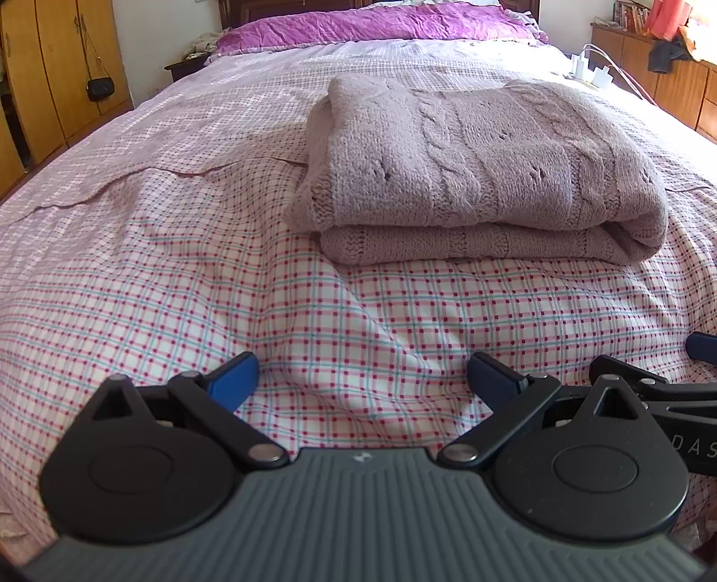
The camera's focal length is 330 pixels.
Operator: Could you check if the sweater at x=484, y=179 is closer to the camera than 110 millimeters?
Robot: no
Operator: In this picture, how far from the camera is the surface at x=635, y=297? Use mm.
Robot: approx. 155 millimeters
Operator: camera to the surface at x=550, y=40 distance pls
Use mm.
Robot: approx. 1634 millimeters
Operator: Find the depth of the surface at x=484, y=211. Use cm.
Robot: approx. 14.1 centimeters
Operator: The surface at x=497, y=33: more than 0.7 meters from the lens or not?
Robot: yes
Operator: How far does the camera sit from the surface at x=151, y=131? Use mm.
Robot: approx. 402 millimeters
